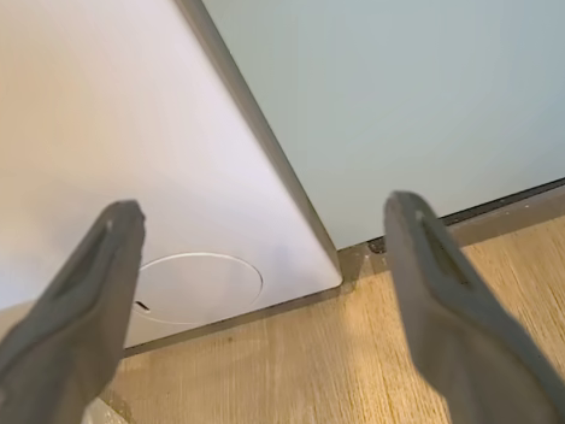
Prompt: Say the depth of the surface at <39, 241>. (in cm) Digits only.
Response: 40.1

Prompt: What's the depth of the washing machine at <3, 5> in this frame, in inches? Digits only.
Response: 10.3

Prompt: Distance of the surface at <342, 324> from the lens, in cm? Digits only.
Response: 50.7

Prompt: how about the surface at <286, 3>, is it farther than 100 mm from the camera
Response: yes

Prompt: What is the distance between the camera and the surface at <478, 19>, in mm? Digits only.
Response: 300

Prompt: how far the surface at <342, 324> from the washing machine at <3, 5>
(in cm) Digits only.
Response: 35.8

